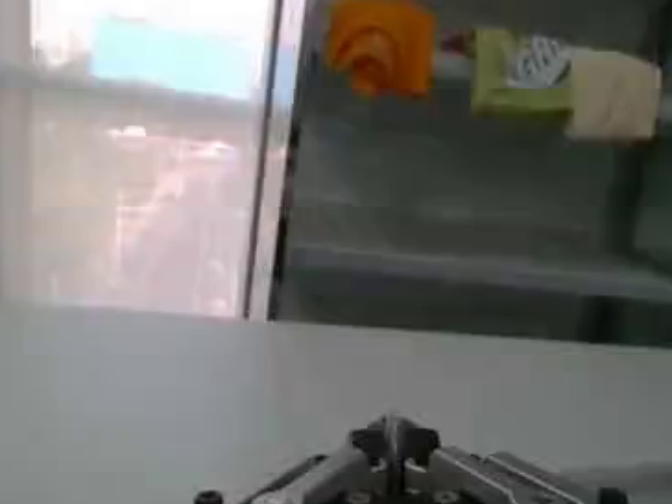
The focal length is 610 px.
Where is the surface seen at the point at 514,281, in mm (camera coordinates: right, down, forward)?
(344, 58, 1164)

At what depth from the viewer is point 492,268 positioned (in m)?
1.16

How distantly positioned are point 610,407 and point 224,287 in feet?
4.29

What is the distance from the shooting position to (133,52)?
59.63 inches

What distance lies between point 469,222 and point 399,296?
25.4 centimetres

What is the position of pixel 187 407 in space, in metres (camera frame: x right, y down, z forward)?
(-0.093, 0.098, 0.381)

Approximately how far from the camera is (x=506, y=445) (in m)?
0.39

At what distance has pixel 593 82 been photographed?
43.49 inches

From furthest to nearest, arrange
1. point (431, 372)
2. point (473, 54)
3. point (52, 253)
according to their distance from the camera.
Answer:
point (52, 253) → point (473, 54) → point (431, 372)

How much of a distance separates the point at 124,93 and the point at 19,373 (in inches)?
50.13

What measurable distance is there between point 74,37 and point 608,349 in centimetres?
140.5

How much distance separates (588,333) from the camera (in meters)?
1.62

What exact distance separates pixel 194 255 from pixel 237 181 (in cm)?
23.1

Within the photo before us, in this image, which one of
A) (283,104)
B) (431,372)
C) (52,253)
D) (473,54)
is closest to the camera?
(431,372)

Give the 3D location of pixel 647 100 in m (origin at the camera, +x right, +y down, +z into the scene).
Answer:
(0.582, -0.282, 1.134)

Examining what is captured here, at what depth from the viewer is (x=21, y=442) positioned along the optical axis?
0.32 m

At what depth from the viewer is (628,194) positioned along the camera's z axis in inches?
60.92

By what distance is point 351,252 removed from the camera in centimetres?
109.5

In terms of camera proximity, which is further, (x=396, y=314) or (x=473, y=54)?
(x=396, y=314)

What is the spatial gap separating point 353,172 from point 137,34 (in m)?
0.62

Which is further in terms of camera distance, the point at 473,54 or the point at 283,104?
the point at 283,104

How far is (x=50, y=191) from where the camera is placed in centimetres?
157.2
